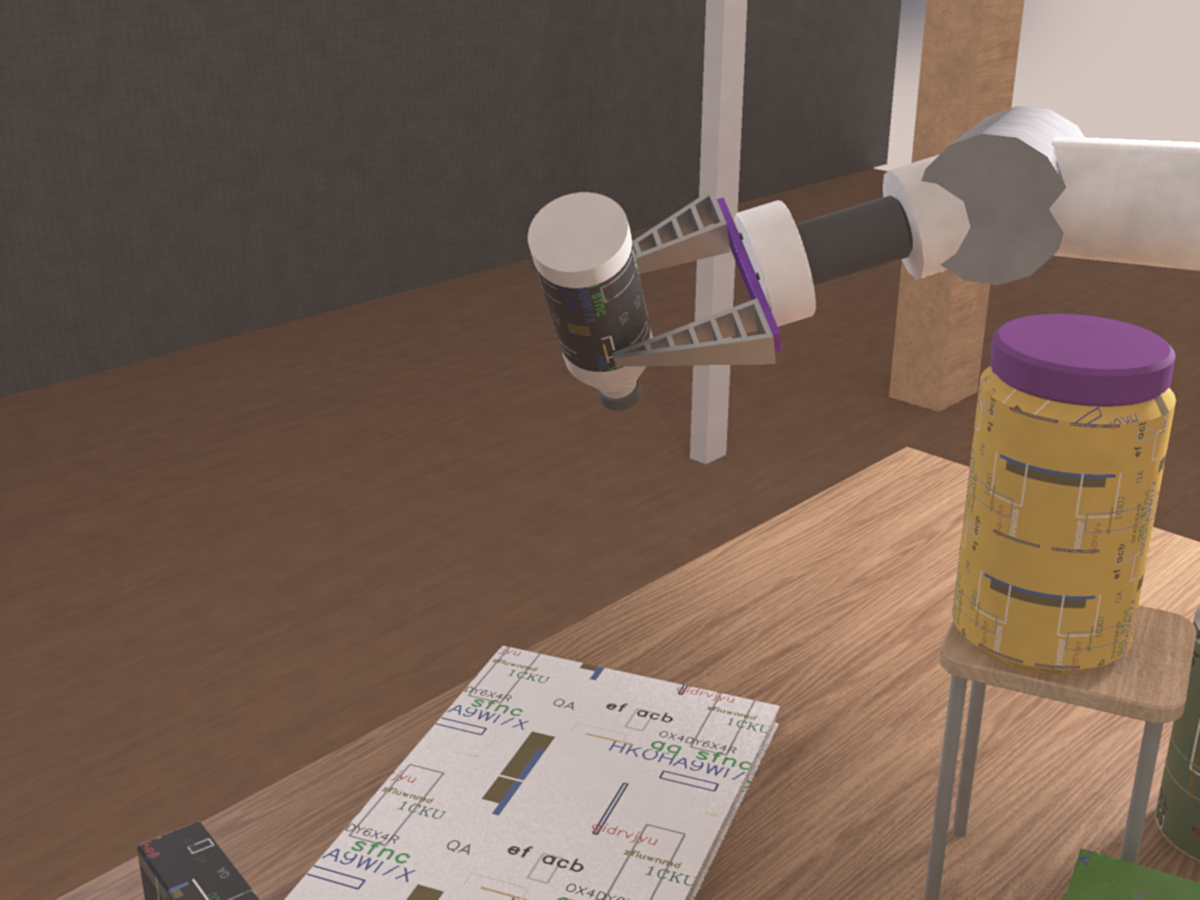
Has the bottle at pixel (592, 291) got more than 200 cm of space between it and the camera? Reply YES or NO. NO.
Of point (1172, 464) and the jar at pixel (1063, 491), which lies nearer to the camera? The jar at pixel (1063, 491), I think.
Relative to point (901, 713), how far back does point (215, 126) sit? About 284.3 cm.
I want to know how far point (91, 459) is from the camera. The depth is 314.0 cm.
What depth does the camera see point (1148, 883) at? About 57.3 cm from the camera.
